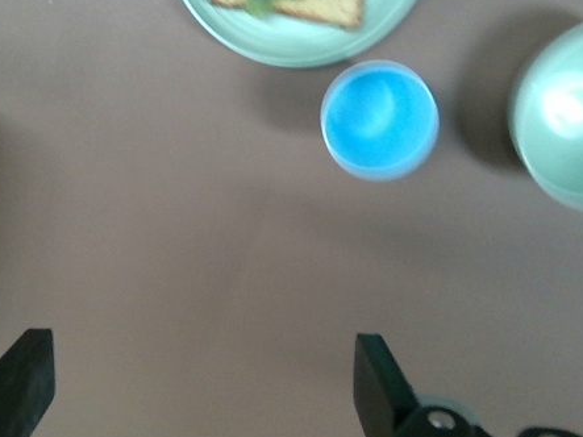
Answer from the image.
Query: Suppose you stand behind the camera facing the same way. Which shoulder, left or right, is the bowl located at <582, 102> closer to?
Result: right
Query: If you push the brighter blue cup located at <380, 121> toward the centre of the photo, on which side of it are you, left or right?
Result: right
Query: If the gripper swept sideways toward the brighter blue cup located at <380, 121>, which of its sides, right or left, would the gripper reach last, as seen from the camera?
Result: right
